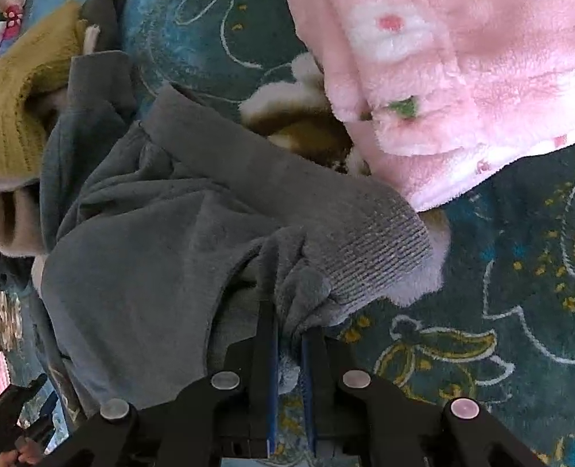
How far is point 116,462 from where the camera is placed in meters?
0.051

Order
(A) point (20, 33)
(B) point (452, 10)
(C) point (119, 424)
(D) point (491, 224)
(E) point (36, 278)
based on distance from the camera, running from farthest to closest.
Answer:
(A) point (20, 33), (E) point (36, 278), (D) point (491, 224), (B) point (452, 10), (C) point (119, 424)

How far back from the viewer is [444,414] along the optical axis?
0.066m

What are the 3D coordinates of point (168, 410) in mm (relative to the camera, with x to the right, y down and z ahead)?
(-27, 41, 71)

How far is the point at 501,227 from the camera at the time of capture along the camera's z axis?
145 mm

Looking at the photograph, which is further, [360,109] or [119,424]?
[360,109]

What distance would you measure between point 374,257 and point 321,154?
9.1 cm

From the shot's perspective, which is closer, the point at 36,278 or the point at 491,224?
the point at 491,224

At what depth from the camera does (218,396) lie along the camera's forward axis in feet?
0.242

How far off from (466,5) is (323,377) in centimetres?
12.4

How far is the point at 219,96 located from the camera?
24.5 cm

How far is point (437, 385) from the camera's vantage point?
16.1cm

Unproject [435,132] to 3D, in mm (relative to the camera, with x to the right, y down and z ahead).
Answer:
(47, -31, 102)

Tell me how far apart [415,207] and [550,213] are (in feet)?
0.233

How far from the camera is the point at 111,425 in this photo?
2.41 inches

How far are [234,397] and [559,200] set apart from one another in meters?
0.157

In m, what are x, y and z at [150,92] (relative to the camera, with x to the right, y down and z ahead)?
(-0.130, -0.133, 0.298)

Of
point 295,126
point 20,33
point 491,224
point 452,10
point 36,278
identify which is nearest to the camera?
point 452,10

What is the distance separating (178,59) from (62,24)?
19.8cm

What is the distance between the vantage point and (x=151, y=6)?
0.308m

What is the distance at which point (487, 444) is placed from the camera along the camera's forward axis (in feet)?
0.178

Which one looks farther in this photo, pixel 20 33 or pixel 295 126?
pixel 20 33

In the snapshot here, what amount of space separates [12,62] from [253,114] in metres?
0.309
